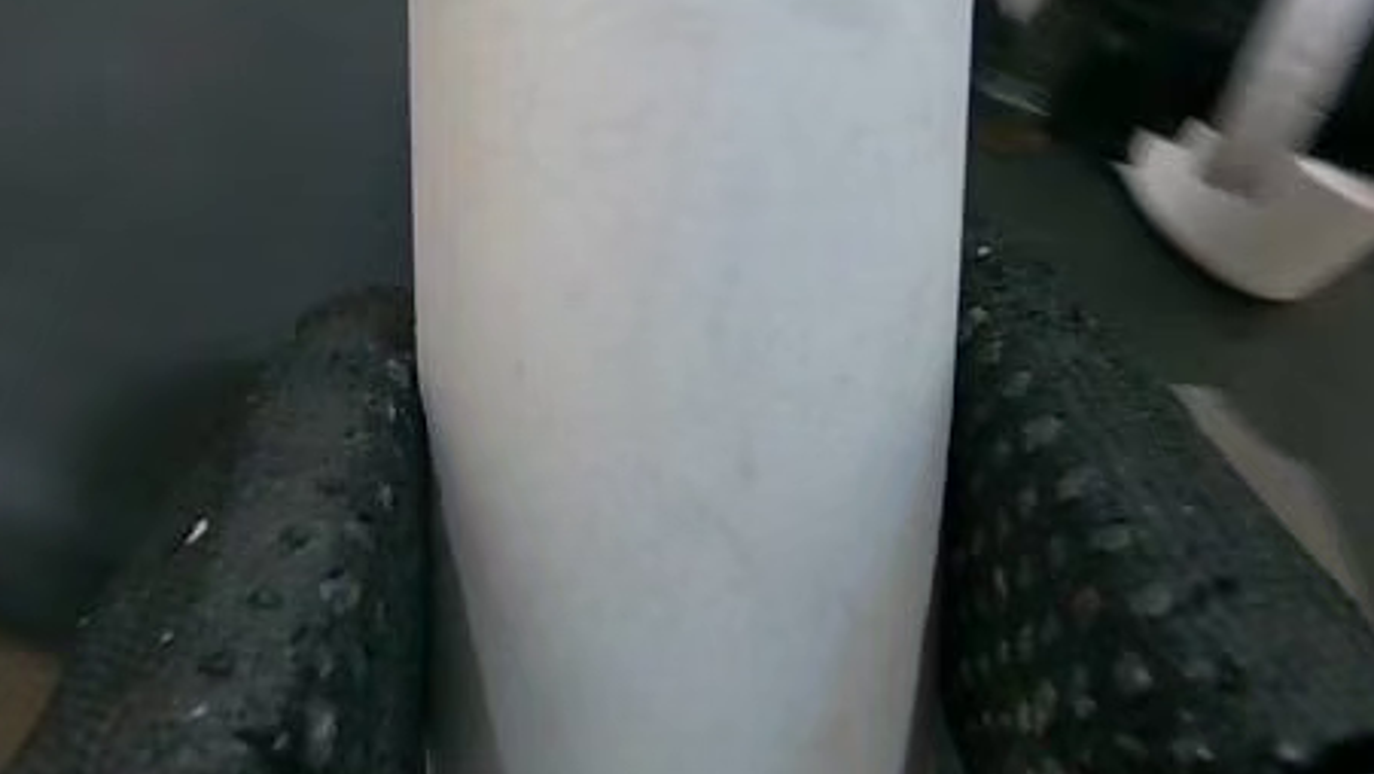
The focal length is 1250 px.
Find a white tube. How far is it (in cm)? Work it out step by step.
Location: (687, 214)
Opposite edges: (415, 213), (961, 213)
Apparent size = 961 − 415 = 546 px
Actual size ≈ 3.2 cm
Distance = focal length × actual size / apparent size = 1250 × 3.2 / 546 = 7.3 cm
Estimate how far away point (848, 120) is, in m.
0.068
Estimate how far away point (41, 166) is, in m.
0.195
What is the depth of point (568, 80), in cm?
6.8
